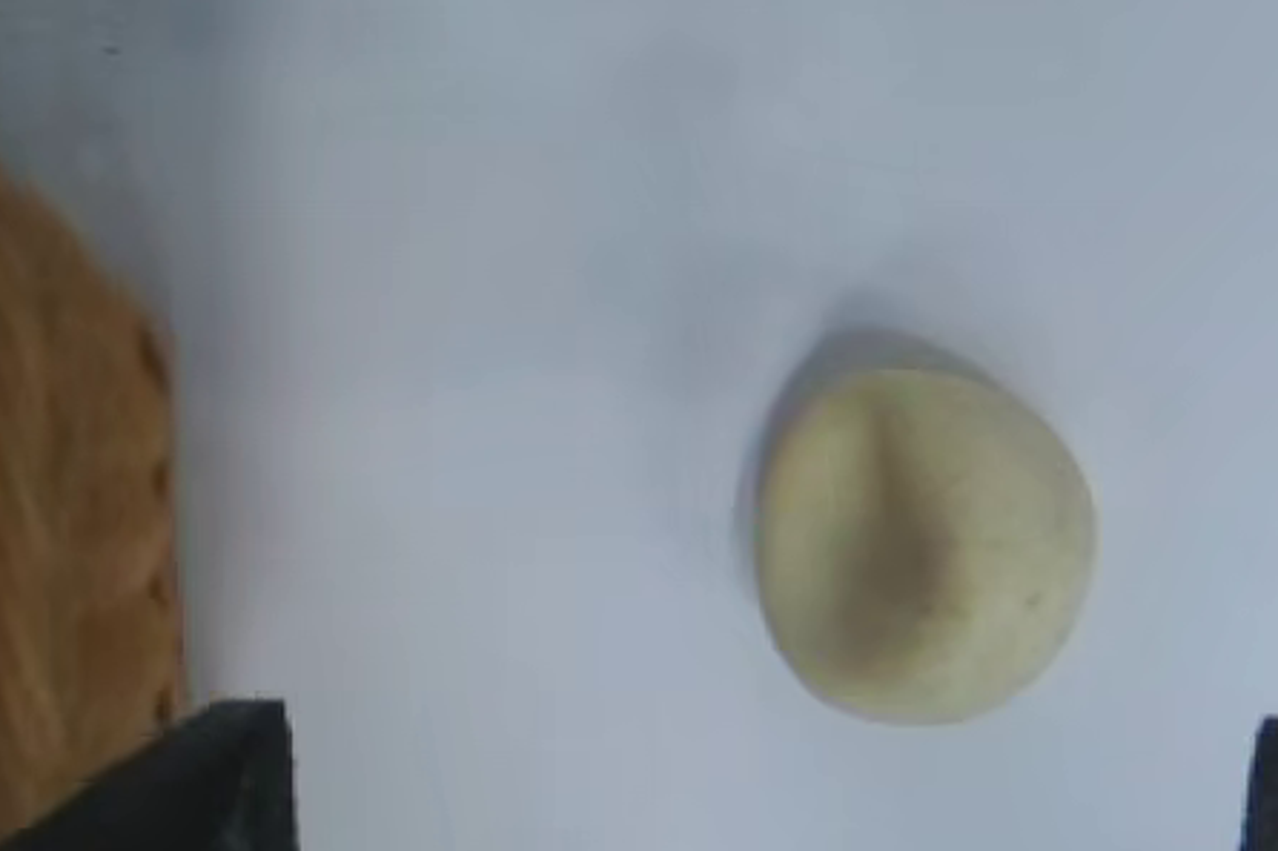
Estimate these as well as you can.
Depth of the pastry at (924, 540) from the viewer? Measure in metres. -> 0.273 metres
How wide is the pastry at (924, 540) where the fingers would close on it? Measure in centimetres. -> 6.7 centimetres
